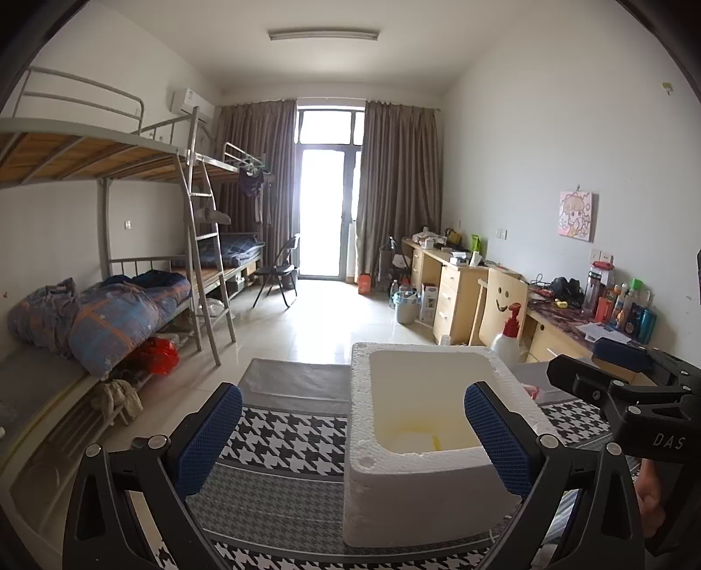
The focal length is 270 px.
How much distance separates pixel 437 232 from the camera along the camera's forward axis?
11.943 ft

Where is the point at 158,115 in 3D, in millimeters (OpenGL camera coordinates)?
(-2076, 2029, -1766)

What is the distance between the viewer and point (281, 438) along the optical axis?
34.5 centimetres

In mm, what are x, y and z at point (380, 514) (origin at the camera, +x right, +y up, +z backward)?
(22, -163, -163)

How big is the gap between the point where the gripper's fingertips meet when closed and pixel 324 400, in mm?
337

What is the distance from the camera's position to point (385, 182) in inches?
134.99

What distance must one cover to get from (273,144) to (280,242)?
1439 millimetres

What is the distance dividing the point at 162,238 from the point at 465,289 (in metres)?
3.080

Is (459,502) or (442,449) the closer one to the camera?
(459,502)

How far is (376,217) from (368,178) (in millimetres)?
566

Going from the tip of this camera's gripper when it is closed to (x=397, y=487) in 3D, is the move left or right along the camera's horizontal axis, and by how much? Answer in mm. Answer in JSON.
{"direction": "right", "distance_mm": 30}

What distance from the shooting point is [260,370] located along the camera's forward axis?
50.0 centimetres

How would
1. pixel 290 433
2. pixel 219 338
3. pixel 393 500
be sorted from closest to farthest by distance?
pixel 393 500, pixel 290 433, pixel 219 338

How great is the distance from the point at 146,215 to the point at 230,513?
296.0cm

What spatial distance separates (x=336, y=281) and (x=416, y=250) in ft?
4.654

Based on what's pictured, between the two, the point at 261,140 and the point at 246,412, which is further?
the point at 261,140

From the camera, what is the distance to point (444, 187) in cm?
335.5

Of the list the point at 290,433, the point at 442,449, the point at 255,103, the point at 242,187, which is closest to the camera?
the point at 442,449

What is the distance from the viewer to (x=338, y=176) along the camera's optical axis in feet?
11.642

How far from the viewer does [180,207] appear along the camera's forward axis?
2.711 m

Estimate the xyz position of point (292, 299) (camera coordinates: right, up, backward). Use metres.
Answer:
(-0.707, 0.069, -3.144)

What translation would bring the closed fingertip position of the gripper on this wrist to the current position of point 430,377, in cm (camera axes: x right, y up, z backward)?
(9.2, -4.9, -16.6)

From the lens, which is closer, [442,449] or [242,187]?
[442,449]

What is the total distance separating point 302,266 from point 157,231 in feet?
7.071

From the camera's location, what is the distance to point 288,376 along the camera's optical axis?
1.621 ft

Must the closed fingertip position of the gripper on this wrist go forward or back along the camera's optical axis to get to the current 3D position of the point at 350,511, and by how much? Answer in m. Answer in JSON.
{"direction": "forward", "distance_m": 0.034}

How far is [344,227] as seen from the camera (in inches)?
148.34
